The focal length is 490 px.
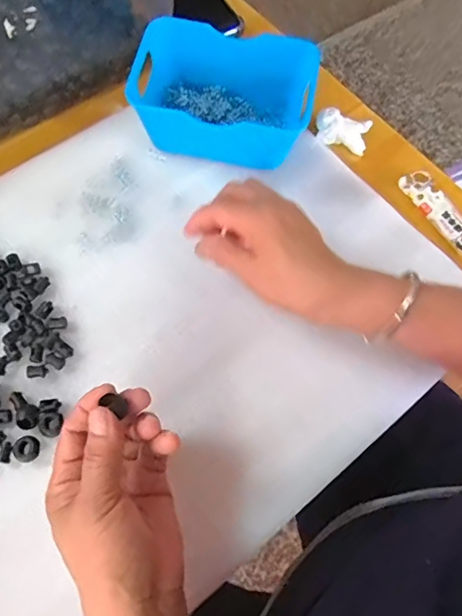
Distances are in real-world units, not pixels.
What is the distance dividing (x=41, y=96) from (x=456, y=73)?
114.8 cm

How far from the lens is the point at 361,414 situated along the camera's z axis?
0.38 m

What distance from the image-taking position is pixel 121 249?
0.42 meters

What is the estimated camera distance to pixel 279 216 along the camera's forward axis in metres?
0.34

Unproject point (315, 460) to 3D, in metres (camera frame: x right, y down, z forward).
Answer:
(0.065, 0.116, 0.377)

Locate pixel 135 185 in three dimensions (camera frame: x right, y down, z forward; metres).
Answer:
(-0.085, -0.109, 0.441)

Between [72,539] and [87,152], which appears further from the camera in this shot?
[87,152]

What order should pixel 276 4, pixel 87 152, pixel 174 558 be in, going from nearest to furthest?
1. pixel 174 558
2. pixel 87 152
3. pixel 276 4

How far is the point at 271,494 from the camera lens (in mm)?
371

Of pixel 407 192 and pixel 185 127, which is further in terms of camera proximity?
pixel 407 192

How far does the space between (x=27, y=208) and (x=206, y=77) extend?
0.671 ft

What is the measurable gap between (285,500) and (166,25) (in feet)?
1.34

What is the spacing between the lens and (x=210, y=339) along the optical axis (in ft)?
1.30

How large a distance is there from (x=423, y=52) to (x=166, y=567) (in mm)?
1380

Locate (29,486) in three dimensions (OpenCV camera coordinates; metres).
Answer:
(-0.142, 0.125, 0.347)

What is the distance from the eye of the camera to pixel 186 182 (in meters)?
0.44

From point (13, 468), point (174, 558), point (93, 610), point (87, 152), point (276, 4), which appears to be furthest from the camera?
point (276, 4)

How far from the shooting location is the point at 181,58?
457 millimetres

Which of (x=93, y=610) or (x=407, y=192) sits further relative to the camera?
(x=407, y=192)

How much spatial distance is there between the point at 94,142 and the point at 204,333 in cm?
21.3

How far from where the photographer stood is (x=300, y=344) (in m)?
0.39

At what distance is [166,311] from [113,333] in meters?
0.04

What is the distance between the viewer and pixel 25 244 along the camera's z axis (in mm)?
414
